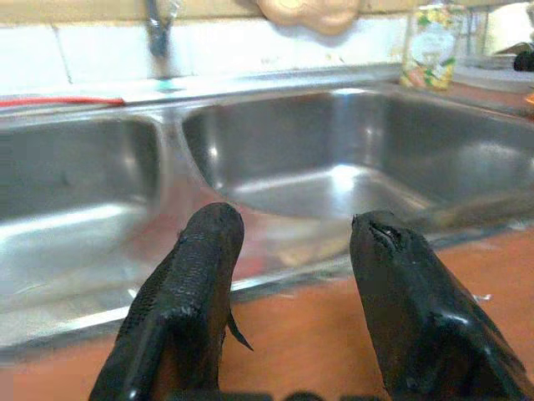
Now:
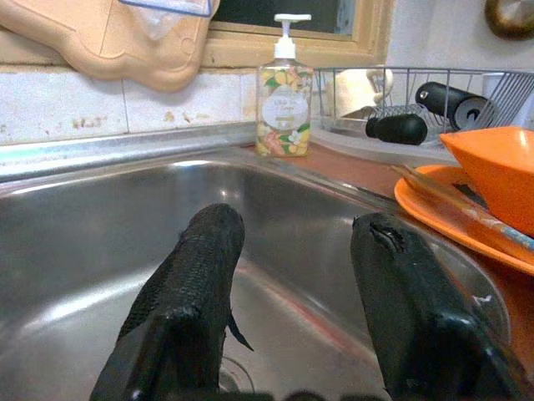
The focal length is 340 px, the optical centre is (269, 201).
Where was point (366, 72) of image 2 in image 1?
[526, 6]
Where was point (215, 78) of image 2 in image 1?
[370, 22]
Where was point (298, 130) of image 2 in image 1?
[442, 65]
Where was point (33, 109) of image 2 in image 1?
[238, 49]
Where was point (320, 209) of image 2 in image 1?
[455, 124]
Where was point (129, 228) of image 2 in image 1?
[296, 138]
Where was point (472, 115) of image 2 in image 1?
out of view
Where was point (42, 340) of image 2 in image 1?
[240, 202]
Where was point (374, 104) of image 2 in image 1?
[529, 39]
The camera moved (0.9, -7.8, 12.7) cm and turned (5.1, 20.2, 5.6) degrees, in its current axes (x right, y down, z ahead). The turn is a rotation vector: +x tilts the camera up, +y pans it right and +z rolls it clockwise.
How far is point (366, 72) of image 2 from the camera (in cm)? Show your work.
Match in image 1: (526, 6)
Lens distortion: small
Corrected for the turn = (526, 6) rotated by (-5.1, -20.2, -5.6) degrees = (352, 57)
Disparity in y = 57 - 72 = -15 px
Pixels from centre = 57 - 201 = -144 px
Depth = (focal length · move down - pixels from centre · move ahead) / disparity = (340 · (-7.8) - (-144) · 12.7) / (-15) = (-2652 - (-1828.8)) / (-15) = -823.2 / (-15) = 54.9 cm
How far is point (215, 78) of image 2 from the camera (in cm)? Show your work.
Match in image 1: (370, 22)
Lens distortion: small
Corrected for the turn = (370, 22) rotated by (-5.1, -20.2, -5.6) degrees = (231, 61)
Disparity in y = 61 - 78 = -17 px
Pixels from centre = 61 - 201 = -140 px
Depth = (focal length · move down - pixels from centre · move ahead) / disparity = (340 · (-7.8) - (-140) · 12.7) / (-17) = (-2652 - (-1778)) / (-17) = -874 / (-17) = 51.4 cm
